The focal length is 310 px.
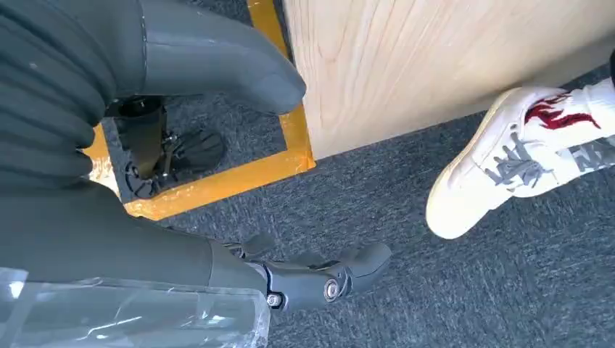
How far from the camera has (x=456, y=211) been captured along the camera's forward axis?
47.5 cm

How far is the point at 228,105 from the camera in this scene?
0.789 m

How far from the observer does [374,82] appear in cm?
34.5

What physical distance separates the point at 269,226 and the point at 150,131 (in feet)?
1.184

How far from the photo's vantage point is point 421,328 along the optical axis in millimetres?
669

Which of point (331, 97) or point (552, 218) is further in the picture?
point (552, 218)

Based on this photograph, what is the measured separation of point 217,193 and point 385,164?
40.7cm

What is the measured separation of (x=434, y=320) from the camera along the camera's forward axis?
2.196 feet

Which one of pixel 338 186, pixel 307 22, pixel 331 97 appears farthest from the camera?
pixel 338 186

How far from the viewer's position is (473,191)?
461mm

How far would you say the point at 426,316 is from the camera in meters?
0.673

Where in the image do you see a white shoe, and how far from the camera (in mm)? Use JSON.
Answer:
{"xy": [508, 167], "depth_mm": 438}

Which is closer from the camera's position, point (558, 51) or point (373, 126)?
point (558, 51)

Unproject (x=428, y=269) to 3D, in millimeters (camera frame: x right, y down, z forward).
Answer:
(265, 205, 688)

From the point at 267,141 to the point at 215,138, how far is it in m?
0.133

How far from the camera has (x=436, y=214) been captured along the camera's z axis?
48.8 centimetres

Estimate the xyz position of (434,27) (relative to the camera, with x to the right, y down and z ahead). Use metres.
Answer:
(0.106, -0.125, 0.260)

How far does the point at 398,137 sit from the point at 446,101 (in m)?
0.216
